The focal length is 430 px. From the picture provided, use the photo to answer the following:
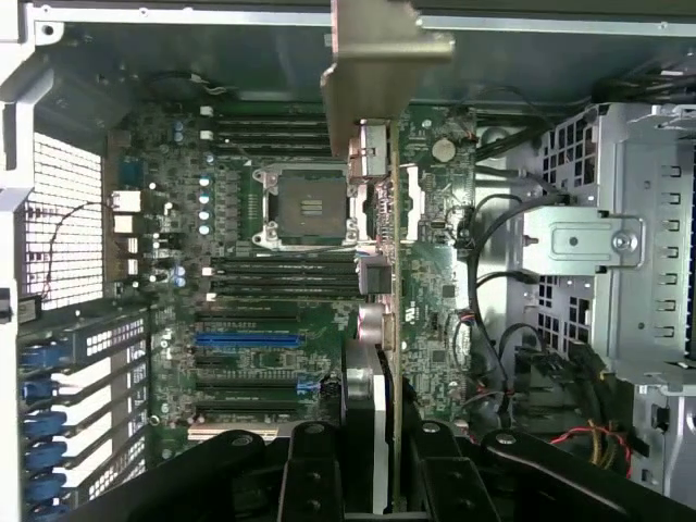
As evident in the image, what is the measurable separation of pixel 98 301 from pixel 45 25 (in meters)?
0.188

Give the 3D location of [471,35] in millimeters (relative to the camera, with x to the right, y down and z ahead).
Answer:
(69, -128, 235)

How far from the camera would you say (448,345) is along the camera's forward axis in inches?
14.96

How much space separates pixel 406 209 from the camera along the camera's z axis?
0.336 meters

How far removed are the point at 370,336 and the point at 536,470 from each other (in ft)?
0.201

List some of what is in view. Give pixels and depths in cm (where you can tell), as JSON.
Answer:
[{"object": "metal drive cage", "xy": [609, 240], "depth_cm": 29.8}, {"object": "green motherboard", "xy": [273, 273], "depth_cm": 37.3}, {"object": "gpu", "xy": [377, 228]}]

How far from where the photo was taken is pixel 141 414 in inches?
14.30

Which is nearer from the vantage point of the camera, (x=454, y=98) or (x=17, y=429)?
(x=17, y=429)

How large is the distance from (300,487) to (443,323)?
1.033 feet

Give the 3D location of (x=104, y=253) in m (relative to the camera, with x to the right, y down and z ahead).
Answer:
(-0.192, -0.010, 0.338)

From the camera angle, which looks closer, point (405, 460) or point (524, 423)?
point (405, 460)

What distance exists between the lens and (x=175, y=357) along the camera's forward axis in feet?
1.238

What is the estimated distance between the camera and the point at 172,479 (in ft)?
0.277

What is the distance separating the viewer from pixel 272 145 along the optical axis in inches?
14.50

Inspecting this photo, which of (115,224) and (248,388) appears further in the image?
(248,388)

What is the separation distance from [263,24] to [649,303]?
0.312m

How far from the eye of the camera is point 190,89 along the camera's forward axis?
34.0 cm

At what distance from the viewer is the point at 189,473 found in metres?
0.086
